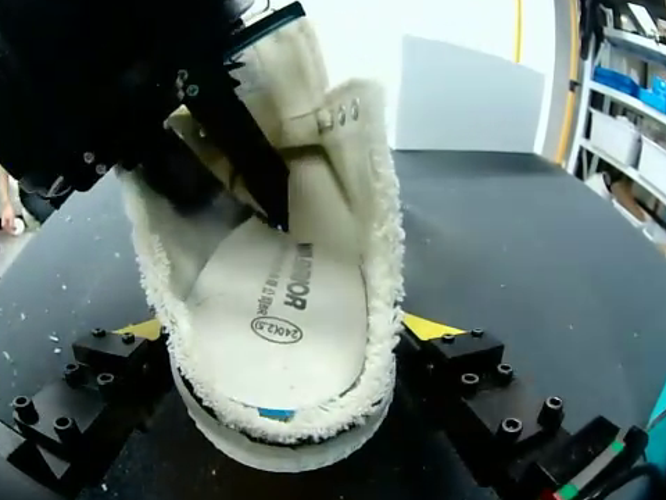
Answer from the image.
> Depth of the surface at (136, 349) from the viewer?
6.9 centimeters
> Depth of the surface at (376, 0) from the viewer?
103.7 centimeters
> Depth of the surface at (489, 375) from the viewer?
7.3 centimeters
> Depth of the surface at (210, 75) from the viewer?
8.7 centimeters
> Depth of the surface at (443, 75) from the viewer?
29.0 centimeters
